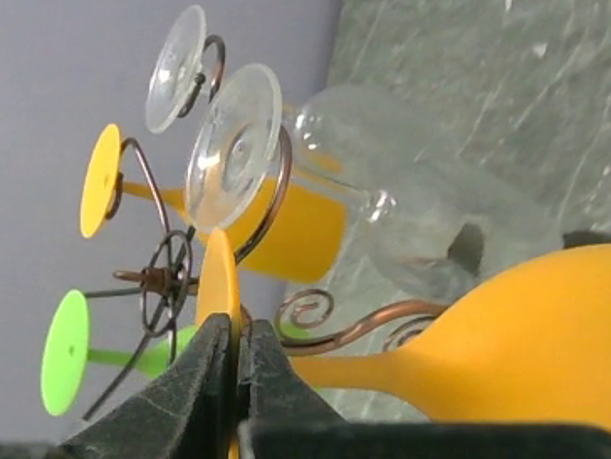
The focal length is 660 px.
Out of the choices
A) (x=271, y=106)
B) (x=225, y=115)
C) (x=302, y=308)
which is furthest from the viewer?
(x=302, y=308)

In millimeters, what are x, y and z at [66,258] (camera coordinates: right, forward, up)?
(-264, 712, -31)

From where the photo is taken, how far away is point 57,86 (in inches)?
27.71

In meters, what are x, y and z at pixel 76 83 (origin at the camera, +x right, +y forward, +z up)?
(-0.252, 0.715, 0.160)

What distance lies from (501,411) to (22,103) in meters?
0.651

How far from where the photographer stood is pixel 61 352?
38.7cm

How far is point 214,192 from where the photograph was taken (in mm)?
267

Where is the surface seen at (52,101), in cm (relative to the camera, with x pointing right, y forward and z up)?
(-27.3, 70.2, 13.8)

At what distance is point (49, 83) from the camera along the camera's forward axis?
0.699 m

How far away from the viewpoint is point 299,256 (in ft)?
1.514

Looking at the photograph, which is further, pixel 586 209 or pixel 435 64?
pixel 435 64

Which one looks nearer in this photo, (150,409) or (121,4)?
(150,409)

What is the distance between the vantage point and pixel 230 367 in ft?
0.377

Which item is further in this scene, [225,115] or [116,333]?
[116,333]

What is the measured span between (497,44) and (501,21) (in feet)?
0.075

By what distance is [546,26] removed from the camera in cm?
58.3

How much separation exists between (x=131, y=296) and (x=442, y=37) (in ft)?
1.450

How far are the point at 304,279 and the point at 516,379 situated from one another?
12.37 inches

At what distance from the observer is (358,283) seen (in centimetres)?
71.3

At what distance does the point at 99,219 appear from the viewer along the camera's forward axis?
403 mm

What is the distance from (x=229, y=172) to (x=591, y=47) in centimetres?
39.8

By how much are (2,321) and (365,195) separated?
52.2cm

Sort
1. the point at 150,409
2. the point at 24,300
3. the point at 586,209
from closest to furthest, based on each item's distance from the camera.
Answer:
1. the point at 150,409
2. the point at 586,209
3. the point at 24,300
